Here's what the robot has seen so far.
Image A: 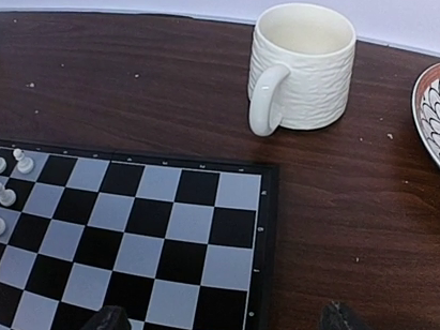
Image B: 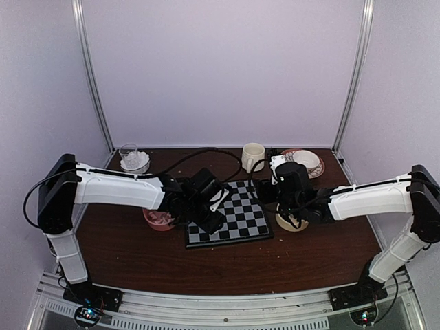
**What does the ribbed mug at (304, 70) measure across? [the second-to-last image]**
3.6 inches

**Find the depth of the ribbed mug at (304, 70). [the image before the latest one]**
11.3 inches

